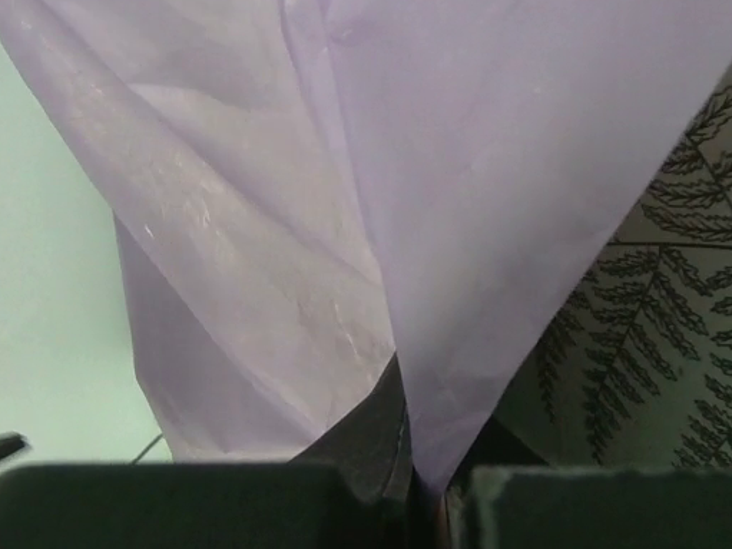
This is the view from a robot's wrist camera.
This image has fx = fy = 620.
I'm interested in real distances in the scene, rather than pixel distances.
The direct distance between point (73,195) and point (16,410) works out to 10.1 in.
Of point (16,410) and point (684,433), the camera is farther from point (16,410).
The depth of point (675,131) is 3.2 in.
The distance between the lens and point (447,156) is 4.8 in.
